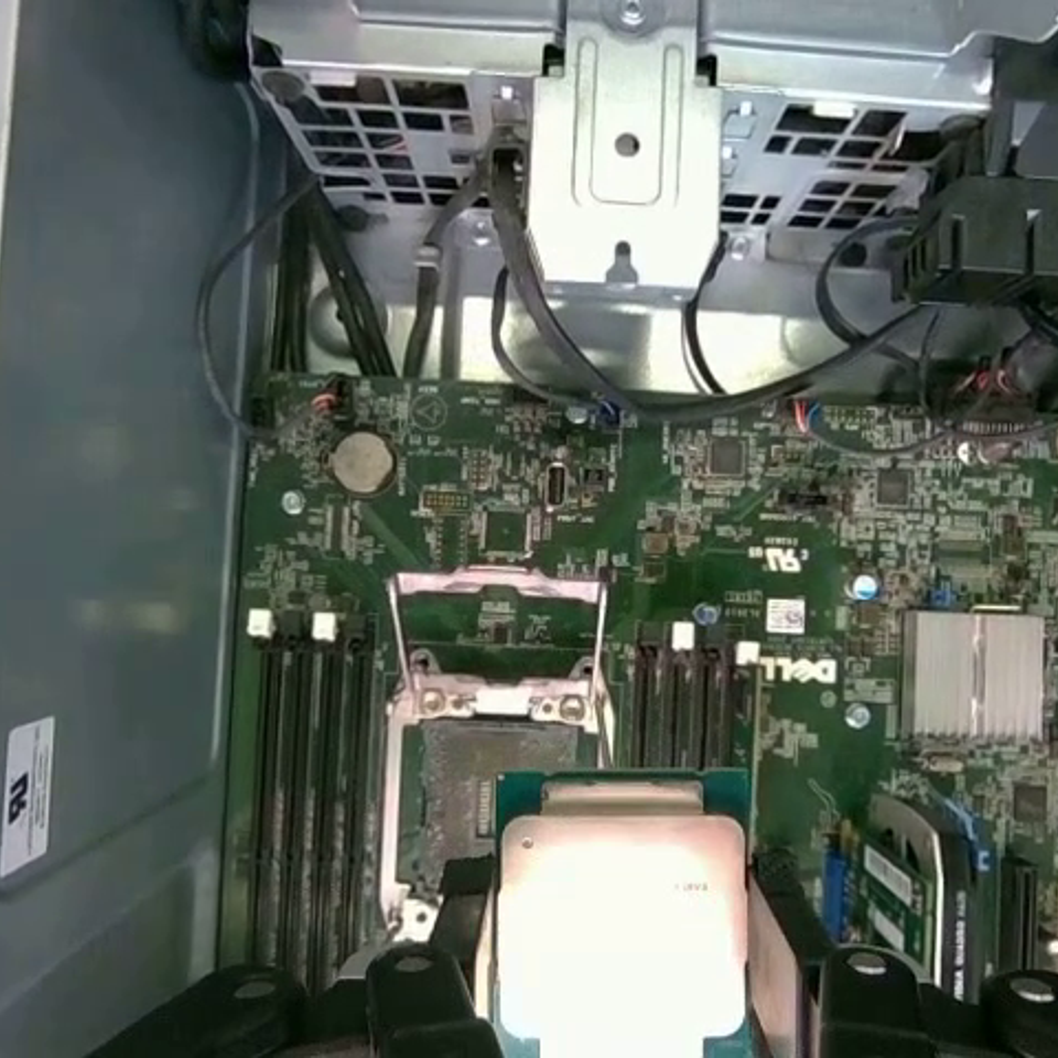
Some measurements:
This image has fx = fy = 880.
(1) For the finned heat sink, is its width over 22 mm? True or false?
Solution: True.
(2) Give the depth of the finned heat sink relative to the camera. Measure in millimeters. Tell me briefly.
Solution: Roughly 288 mm from the viewpoint.
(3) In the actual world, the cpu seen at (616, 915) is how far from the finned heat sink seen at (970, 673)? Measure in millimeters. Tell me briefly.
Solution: ~188 mm
